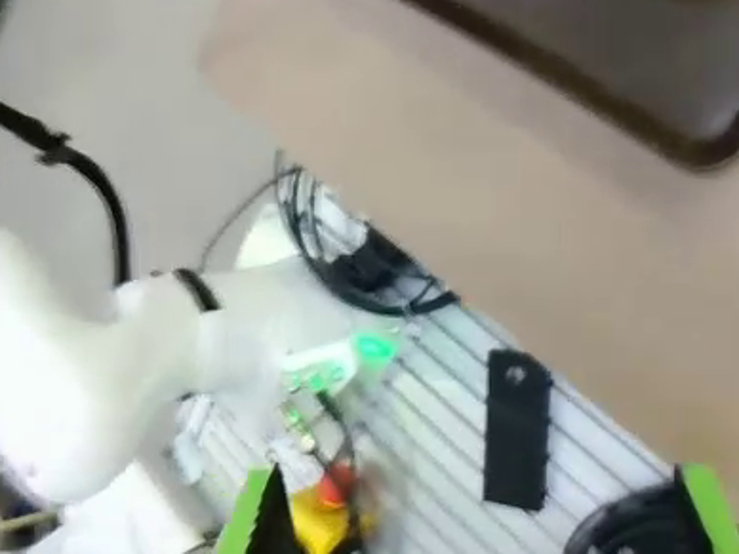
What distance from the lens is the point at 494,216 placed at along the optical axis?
48.3 centimetres

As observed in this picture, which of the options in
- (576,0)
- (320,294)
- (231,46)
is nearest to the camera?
(576,0)

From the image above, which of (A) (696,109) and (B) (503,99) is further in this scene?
(B) (503,99)

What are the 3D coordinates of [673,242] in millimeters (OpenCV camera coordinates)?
(191, -23, 406)

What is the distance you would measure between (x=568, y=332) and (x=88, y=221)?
2.403 metres

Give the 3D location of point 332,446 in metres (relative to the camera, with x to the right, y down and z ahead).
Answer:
(-0.042, 0.180, 0.724)

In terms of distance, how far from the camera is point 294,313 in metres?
0.675

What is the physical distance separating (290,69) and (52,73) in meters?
2.586

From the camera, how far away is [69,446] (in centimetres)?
44.8

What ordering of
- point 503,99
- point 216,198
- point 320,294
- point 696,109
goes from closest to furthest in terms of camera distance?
point 696,109
point 503,99
point 320,294
point 216,198

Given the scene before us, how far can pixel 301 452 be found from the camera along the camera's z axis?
2.290 feet

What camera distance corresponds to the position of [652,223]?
16.33 inches

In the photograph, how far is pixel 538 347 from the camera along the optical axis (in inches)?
18.27

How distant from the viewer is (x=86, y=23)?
8.314 ft

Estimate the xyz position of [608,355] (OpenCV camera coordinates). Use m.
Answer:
(0.157, 0.052, 0.435)

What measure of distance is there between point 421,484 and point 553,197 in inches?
14.52

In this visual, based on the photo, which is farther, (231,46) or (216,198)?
(216,198)

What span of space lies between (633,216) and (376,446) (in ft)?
1.353

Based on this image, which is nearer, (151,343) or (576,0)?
(576,0)

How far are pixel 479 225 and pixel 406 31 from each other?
0.169 meters

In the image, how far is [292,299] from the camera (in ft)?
2.248

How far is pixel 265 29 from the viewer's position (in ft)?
2.029

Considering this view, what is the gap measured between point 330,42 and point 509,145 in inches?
7.76
